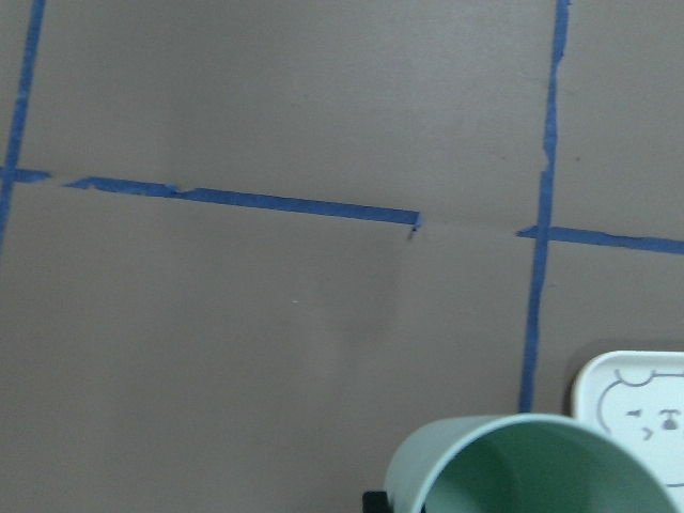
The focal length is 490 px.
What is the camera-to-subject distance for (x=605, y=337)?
357 millimetres

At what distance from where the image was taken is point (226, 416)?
0.353 metres

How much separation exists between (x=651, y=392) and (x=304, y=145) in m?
0.308

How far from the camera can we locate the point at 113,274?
36.0cm

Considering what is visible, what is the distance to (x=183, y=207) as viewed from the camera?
364 millimetres

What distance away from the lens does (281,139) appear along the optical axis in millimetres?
368

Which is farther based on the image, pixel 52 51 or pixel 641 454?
pixel 52 51

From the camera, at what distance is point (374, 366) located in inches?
13.99

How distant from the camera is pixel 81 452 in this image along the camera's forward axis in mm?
350

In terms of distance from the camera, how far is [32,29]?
0.374m

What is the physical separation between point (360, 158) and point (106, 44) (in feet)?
0.694

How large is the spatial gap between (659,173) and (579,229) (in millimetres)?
75

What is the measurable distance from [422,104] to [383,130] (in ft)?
0.119

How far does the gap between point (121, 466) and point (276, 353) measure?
0.135 metres

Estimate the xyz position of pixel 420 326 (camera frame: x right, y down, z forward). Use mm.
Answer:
(56, 52, 358)

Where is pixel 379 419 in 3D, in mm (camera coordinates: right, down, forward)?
(26, 117, 352)

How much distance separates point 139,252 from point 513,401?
29.1 centimetres

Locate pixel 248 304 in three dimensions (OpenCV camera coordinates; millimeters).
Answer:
(-69, 36, 359)

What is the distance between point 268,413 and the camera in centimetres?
35.3
